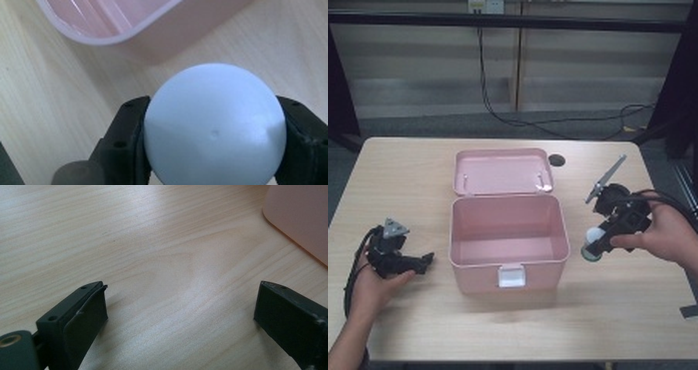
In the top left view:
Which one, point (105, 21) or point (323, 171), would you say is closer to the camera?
point (323, 171)

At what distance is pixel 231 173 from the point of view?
80 millimetres

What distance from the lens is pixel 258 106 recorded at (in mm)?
84

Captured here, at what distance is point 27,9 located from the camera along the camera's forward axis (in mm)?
262

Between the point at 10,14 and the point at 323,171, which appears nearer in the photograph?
the point at 323,171

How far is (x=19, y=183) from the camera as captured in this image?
12.78 inches

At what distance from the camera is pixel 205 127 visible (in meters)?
0.082

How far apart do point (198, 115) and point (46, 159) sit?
0.697 ft

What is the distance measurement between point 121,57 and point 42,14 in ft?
0.251

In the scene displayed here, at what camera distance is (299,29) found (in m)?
0.233

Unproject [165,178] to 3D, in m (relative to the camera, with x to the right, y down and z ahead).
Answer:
(0.001, 0.024, 0.084)

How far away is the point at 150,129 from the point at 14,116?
215 mm

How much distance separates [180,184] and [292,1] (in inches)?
8.06

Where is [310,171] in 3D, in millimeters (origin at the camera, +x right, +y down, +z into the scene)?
(36, 19, 70)

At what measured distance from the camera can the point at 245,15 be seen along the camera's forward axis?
0.239m

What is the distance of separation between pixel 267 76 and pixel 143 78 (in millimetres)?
100

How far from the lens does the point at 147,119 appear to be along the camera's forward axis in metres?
0.088

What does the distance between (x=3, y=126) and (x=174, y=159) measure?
0.228 meters

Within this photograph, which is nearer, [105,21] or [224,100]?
[224,100]

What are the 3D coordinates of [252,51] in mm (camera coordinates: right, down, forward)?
(71, -33, 238)

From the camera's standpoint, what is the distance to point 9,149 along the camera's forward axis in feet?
0.861
